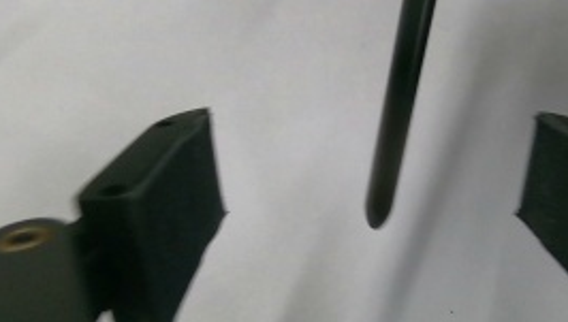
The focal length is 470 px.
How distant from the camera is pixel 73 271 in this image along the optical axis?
72 millimetres

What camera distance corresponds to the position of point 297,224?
181mm

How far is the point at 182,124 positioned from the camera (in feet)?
0.347

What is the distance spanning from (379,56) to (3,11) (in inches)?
7.14

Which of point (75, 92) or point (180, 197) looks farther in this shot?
point (75, 92)

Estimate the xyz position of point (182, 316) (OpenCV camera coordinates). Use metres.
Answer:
(-0.034, 0.053, 0.161)

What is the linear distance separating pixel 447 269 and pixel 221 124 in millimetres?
113

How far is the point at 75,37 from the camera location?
0.770 feet

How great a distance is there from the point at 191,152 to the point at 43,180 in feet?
0.376

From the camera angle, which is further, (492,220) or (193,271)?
(492,220)

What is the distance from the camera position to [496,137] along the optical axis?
0.680ft

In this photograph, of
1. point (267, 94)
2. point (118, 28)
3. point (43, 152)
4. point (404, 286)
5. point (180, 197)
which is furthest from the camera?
point (118, 28)

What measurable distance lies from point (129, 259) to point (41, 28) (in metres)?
0.193

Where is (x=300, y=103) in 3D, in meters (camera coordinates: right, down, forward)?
(0.008, -0.026, 0.216)

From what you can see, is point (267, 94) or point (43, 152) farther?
point (267, 94)

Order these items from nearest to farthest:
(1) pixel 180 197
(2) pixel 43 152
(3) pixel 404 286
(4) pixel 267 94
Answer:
(1) pixel 180 197
(3) pixel 404 286
(2) pixel 43 152
(4) pixel 267 94

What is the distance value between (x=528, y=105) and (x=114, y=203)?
20.8 centimetres

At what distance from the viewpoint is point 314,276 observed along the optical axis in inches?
6.65

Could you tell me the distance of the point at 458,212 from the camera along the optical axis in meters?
0.185

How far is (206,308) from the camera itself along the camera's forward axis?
16.2cm

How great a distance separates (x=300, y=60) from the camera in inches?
9.11

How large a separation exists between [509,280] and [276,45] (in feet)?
0.503

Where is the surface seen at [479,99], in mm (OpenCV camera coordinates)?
(97, -31, 221)
